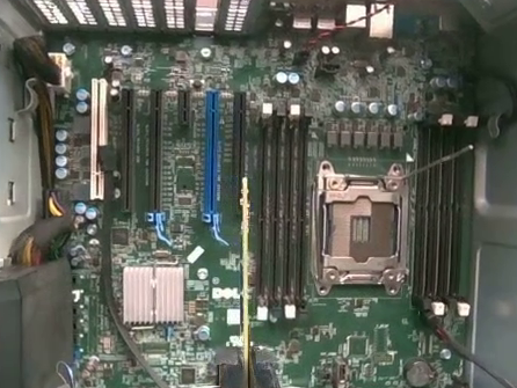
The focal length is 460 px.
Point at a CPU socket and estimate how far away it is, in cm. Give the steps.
Location: (361, 211)
Endpoints: (359, 176), (359, 284)
Size in pixels = 284 - 176 = 108 px
Physical size ~ 8.4 cm
Depth = focal length * physical size / size in pixels = 460 * 8.4 / 108 = 35.8 cm
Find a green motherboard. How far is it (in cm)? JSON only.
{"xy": [206, 114], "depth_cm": 34.1}
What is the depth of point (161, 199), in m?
0.345
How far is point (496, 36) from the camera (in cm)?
33.5
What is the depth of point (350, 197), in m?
0.349
